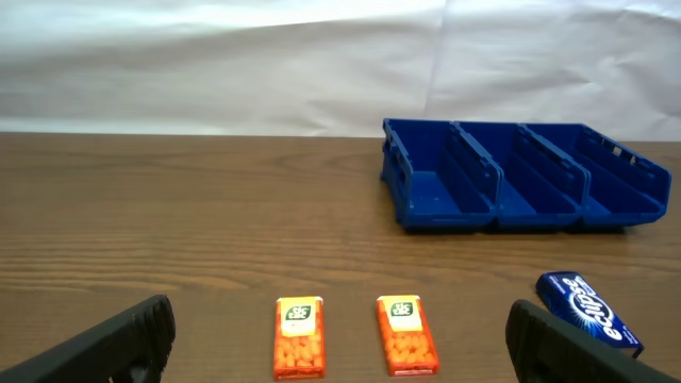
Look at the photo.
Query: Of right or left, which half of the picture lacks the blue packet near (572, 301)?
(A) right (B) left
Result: (B)
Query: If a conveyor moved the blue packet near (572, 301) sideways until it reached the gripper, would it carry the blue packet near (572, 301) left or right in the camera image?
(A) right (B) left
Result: (B)
